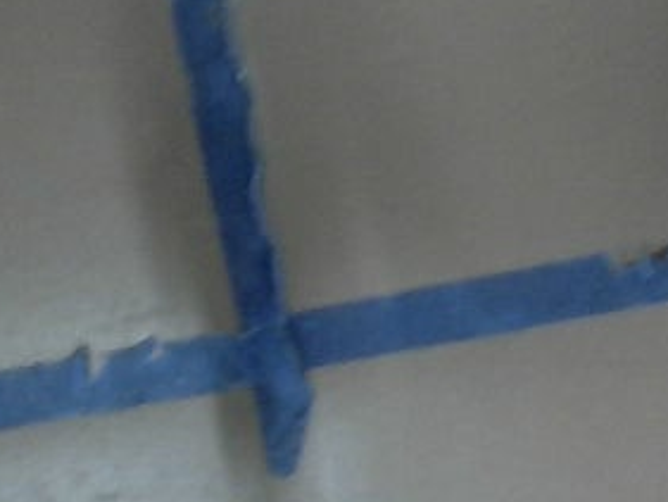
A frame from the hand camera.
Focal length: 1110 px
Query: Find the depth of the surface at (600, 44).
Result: ~168 millimeters
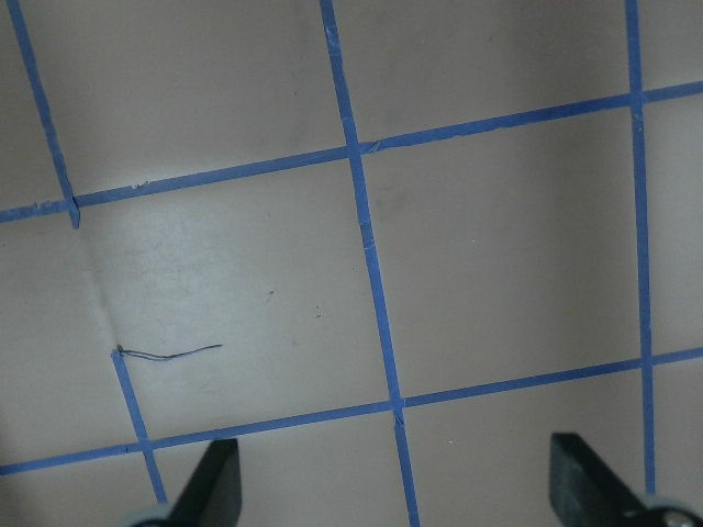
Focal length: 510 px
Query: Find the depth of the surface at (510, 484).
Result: ~512 millimeters
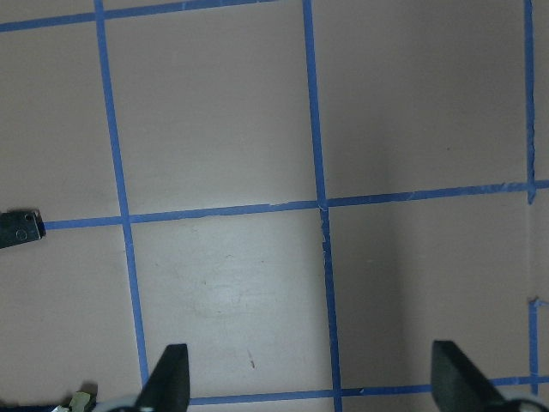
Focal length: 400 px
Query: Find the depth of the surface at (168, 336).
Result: ~498 millimeters
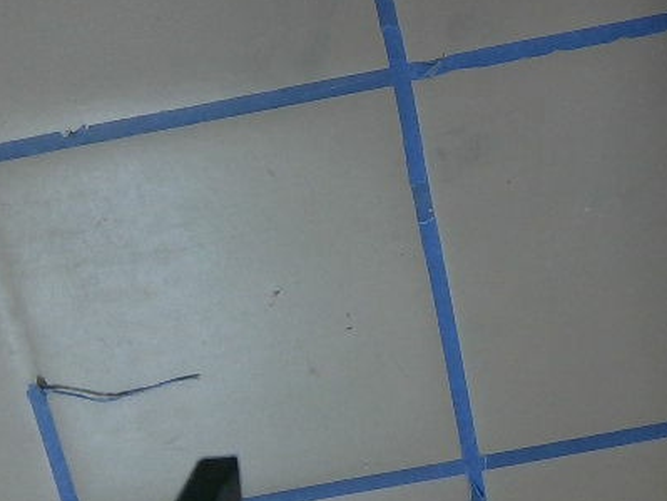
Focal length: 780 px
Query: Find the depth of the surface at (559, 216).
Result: ~435 millimeters
